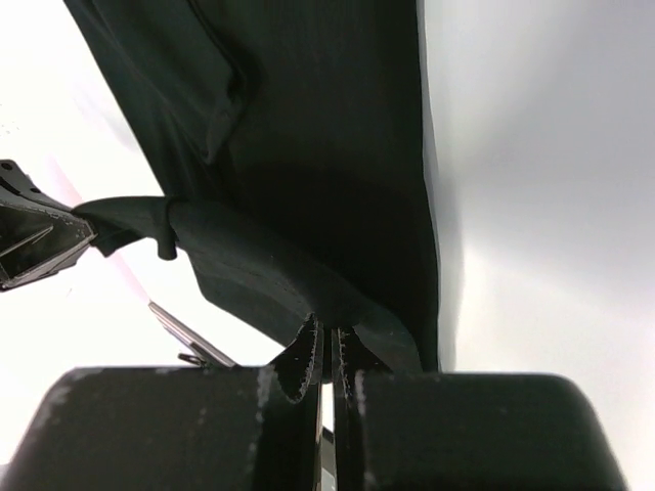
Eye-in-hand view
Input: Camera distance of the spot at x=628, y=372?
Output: 0.163 metres
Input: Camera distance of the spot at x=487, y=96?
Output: 0.136 metres
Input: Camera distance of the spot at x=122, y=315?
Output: 0.916 metres
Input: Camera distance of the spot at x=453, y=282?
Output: 0.203 metres
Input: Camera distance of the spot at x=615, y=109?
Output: 0.113 metres
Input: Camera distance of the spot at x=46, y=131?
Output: 0.601 metres
